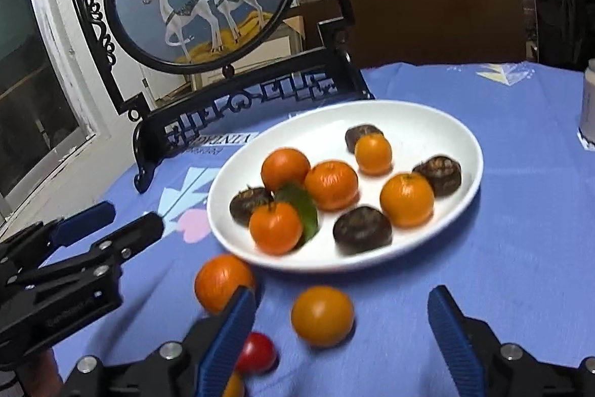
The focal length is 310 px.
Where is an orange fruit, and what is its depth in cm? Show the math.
Pixel: (406, 196)
Edges: (379, 200), (433, 200)
Size in the image = 433 - 379 = 54 px
Physical size ≈ 4.0 cm
Distance from the camera = focal length × physical size / size in the image = 310 × 4.0 / 54 = 23.0 cm
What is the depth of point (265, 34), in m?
0.389
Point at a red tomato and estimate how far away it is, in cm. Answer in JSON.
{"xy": [257, 359], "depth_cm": 16.5}
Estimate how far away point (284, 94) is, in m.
0.458
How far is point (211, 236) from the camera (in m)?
0.292
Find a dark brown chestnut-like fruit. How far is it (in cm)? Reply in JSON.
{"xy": [442, 171], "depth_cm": 23.9}
